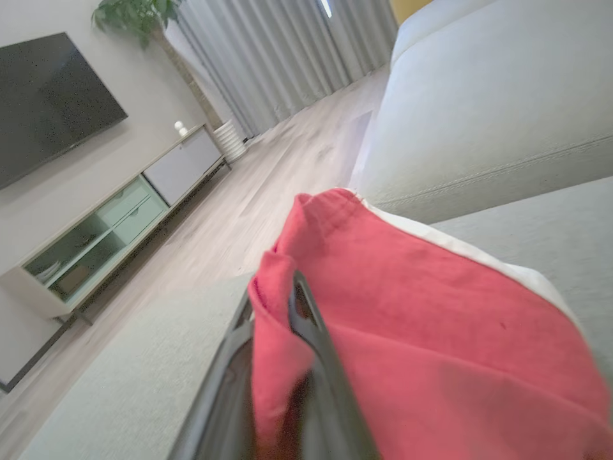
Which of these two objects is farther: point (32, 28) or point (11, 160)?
point (32, 28)

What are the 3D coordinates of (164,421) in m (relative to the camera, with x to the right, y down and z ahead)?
(-0.131, 0.177, 0.265)

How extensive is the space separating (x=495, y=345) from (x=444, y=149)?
405mm

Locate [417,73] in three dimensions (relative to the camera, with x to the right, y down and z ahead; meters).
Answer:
(0.285, -0.406, 0.879)

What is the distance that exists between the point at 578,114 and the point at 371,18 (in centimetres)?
316.7

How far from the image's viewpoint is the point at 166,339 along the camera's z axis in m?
0.393

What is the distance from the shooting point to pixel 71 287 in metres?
1.754

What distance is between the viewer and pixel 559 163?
15.64 inches

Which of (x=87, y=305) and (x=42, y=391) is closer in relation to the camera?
(x=42, y=391)

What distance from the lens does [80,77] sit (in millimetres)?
2237

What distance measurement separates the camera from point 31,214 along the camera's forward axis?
5.903 feet

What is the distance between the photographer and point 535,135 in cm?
41.8

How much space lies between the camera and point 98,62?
8.098 ft

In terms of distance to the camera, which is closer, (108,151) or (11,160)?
(11,160)

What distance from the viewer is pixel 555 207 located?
27.6 cm

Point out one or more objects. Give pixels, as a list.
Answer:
- shorts [408,319]

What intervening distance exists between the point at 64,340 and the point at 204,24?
3289 mm

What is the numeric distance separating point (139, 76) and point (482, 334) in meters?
3.405
